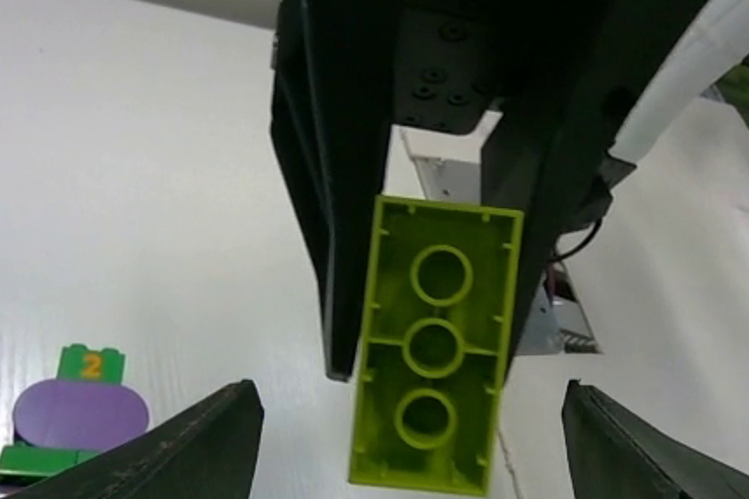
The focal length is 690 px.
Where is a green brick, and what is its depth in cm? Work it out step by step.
Position in the image: (443, 261)
Opposite edges: (419, 489), (449, 206)
Size in the image = sqrt((449 - 419)^2 + (489 - 206)^2) = 285 px
Actual size ≈ 6.4 cm
Depth = focal length * actual size / size in the image = 690 * 6.4 / 285 = 15.5 cm
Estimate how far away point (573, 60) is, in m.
0.148
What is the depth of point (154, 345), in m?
0.418
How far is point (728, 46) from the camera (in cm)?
41.0
